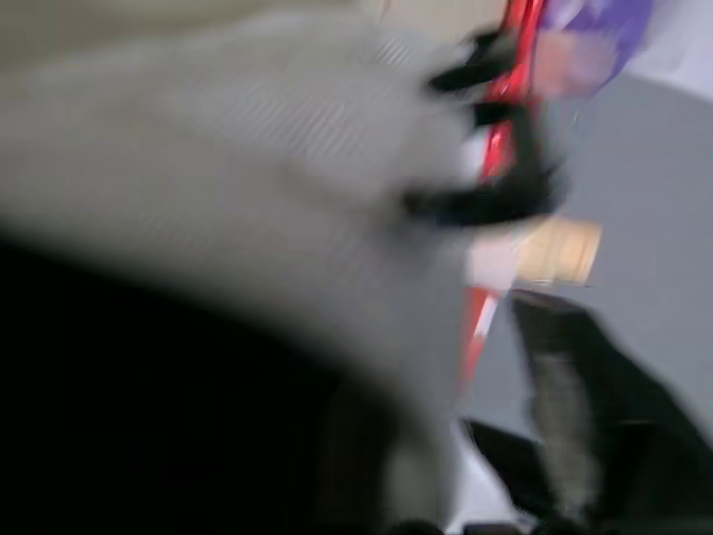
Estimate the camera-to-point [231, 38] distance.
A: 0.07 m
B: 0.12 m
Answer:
B
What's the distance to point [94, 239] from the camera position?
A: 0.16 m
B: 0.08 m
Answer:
B
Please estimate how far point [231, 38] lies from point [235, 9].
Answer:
0.01 m
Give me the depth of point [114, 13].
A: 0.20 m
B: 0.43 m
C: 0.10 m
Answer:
C
